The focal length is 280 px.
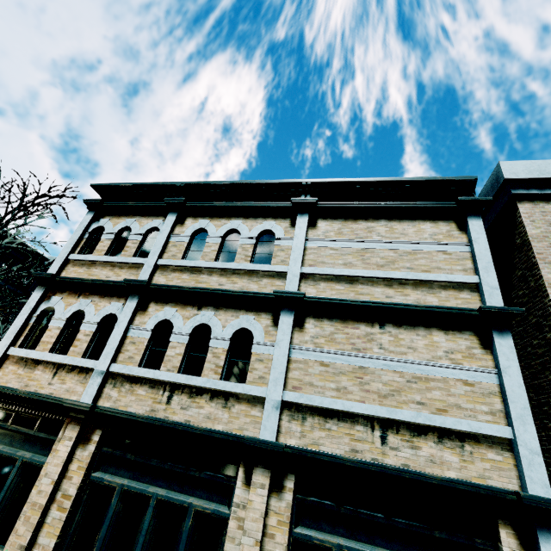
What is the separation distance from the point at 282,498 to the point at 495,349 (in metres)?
4.50

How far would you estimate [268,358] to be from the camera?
18.7 feet

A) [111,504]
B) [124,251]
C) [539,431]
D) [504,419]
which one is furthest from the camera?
[124,251]

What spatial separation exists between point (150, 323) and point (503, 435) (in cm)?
709

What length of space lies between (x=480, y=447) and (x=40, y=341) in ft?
31.2

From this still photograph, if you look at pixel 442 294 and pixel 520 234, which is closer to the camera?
pixel 442 294

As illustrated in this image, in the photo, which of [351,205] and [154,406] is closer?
[154,406]

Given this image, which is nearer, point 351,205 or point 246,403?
point 246,403

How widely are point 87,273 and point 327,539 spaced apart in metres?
8.18

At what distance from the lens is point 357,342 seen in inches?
219

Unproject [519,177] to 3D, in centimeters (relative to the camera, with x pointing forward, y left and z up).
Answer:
(668, -592, 237)

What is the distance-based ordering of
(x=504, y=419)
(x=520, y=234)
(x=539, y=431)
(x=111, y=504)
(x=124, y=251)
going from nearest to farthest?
(x=504, y=419) < (x=111, y=504) < (x=539, y=431) < (x=520, y=234) < (x=124, y=251)

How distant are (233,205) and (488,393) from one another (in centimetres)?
709

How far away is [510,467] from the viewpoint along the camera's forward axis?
4211 millimetres

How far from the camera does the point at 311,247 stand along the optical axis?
6938 mm

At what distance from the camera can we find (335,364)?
5402 millimetres

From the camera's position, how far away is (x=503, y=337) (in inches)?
197

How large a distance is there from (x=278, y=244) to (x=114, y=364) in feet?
15.5

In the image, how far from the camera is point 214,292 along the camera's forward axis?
652cm

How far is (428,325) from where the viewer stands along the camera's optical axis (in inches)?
216

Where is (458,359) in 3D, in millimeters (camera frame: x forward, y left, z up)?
(5086, -3377, -1550)

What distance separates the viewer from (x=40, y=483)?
16.6 feet

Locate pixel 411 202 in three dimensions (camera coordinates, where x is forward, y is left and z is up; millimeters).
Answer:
(6863, -3399, 1812)
